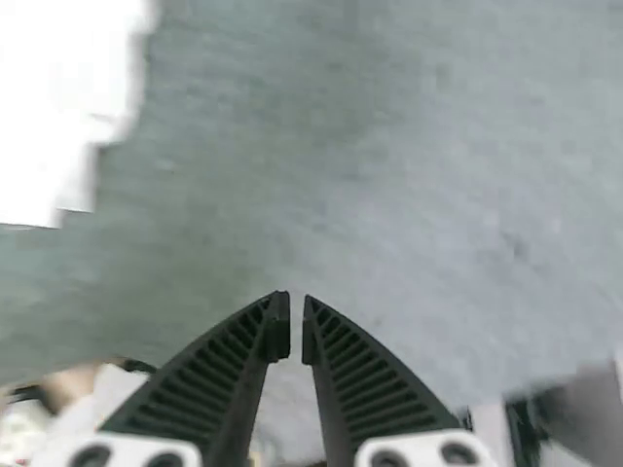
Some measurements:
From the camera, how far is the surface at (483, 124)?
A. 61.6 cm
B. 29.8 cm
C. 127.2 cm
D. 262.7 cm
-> B
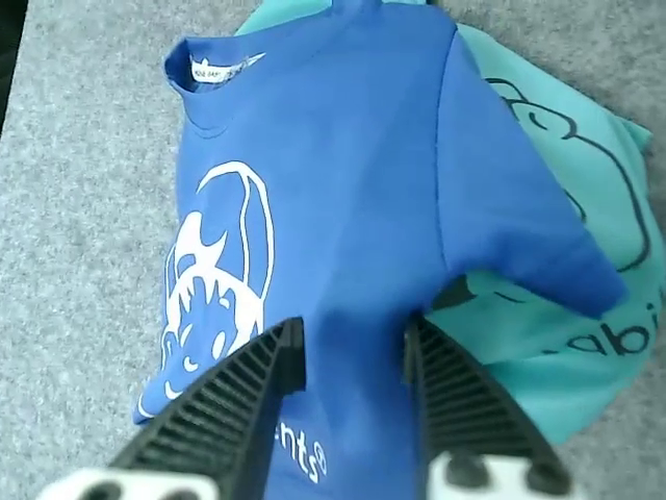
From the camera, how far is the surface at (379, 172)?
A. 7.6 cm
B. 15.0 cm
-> B
